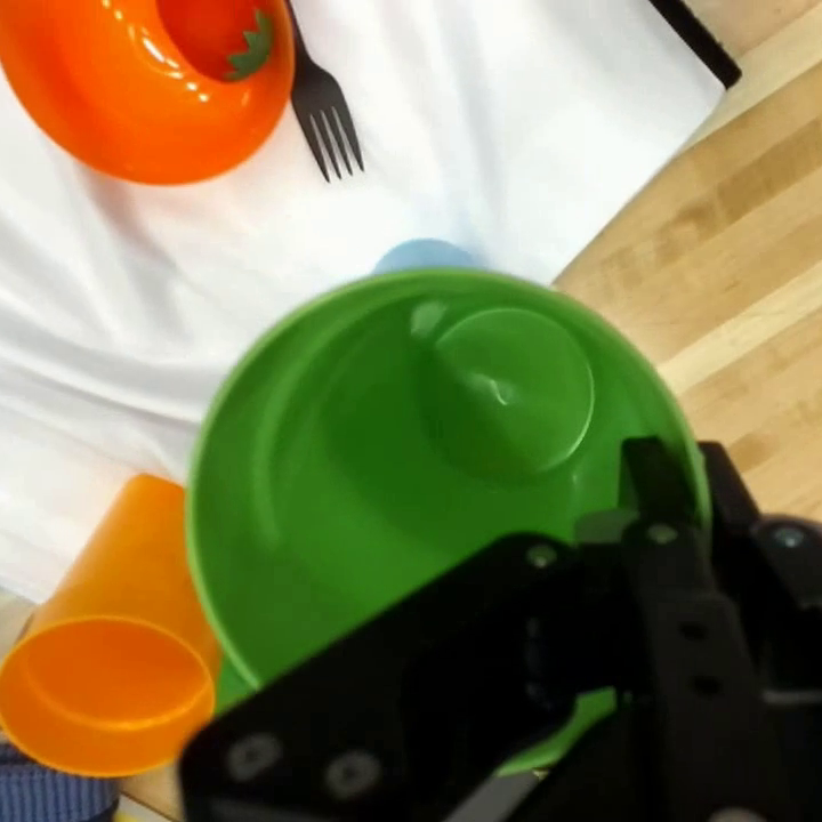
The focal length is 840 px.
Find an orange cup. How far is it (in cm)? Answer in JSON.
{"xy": [105, 677], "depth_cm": 39.9}
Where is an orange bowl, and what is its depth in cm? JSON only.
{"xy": [115, 64], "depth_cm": 38.2}
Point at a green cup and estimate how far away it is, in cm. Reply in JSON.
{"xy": [425, 414], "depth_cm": 24.2}
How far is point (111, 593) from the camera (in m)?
0.368
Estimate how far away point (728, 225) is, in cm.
48.4
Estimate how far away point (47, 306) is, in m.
0.425
